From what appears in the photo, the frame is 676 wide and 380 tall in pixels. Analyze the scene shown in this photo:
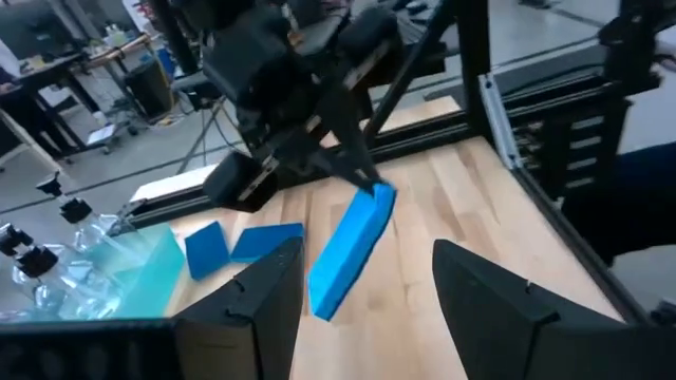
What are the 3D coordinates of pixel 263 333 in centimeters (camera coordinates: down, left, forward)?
(2.7, 1.5, 6.6)

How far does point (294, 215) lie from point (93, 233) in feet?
0.908

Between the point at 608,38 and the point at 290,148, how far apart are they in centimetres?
59.3

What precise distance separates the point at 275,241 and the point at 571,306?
481 mm

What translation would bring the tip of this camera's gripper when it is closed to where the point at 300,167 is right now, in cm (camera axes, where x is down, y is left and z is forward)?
(-3.8, 4.0, 14.7)

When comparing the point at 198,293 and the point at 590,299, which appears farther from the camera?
the point at 198,293

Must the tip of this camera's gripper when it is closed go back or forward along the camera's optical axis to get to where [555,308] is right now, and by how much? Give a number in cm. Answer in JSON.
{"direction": "back", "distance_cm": 4.6}

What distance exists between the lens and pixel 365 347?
36.3cm

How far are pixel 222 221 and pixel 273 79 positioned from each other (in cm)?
42.3

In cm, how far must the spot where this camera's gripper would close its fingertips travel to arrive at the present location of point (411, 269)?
33.3

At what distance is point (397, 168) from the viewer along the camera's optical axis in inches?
23.78

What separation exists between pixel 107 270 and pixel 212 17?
1.263 feet

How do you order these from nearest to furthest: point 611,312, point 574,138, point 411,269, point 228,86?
1. point 228,86
2. point 611,312
3. point 411,269
4. point 574,138

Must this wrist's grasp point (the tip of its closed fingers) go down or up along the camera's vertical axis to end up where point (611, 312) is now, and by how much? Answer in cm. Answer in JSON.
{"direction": "down", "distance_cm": 9.3}

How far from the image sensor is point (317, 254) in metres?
0.478

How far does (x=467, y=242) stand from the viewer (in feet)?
1.416

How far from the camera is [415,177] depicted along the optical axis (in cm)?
57.0

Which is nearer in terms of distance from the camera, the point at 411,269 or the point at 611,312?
the point at 611,312

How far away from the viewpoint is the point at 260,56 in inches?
9.13

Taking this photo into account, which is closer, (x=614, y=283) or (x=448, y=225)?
(x=614, y=283)

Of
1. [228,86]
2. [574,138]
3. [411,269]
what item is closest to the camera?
[228,86]

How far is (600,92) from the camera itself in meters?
0.559

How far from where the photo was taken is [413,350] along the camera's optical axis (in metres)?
0.346

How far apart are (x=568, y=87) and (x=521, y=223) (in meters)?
0.307

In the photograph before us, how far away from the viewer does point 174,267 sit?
52.4 centimetres

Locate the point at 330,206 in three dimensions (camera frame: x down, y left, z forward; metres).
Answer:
(0.022, 0.018, 0.558)

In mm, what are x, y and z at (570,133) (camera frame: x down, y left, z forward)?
(-106, -408, 601)
